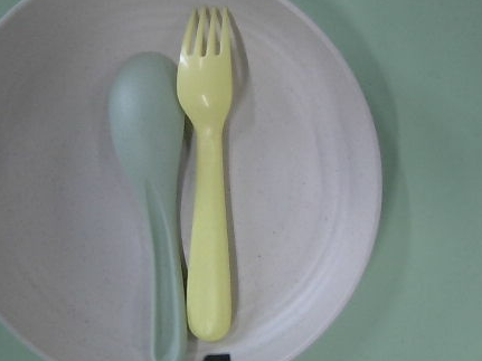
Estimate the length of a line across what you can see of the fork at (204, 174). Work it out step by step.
Real span ≈ 15.7 cm
Edges: (204, 8), (204, 339)
Span in the image = 339 - 8 = 331 px
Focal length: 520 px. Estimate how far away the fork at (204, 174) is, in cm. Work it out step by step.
Depth = focal length × real span / span in the image = 520 × 15.7 / 331 = 24.7 cm
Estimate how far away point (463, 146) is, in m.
0.253
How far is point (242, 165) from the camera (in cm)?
25.5
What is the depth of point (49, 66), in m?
0.242
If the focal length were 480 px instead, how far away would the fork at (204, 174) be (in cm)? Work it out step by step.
Depth = focal length × real span / span in the image = 480 × 15.7 / 331 = 22.8 cm
